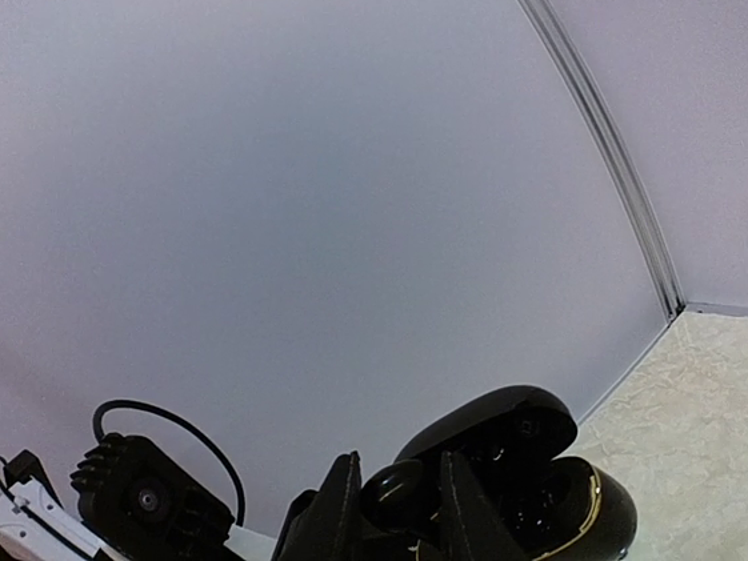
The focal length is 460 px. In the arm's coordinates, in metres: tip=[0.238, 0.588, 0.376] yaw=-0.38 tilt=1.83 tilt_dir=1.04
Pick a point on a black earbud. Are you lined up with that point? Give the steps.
Black earbud: pixel (390, 493)
Where the gripper would land if lowered straight down: (399, 473)
Error right in the image ≈ -0.001 m
Error up in the image ≈ -0.008 m
Image right, in the arm's axes = (cos(yaw), sin(yaw)) = (cos(-0.38), sin(-0.38)) = (0.929, -0.371)
Image up, in the arm's axes = (-sin(yaw), cos(yaw)) = (0.371, 0.929)
Move = error right × image right + error up × image up = -0.001 × (0.929, -0.371) + (-0.008) × (0.371, 0.929) = (-0.004, -0.007) m
Target = tip + move = (0.238, 0.588) + (-0.004, -0.007) = (0.234, 0.581) m
Length of the move = √((-0.004)² + (-0.007)²) = 0.008 m
Lined up (within 0.02 m)? 0.008 < 0.02, so yes
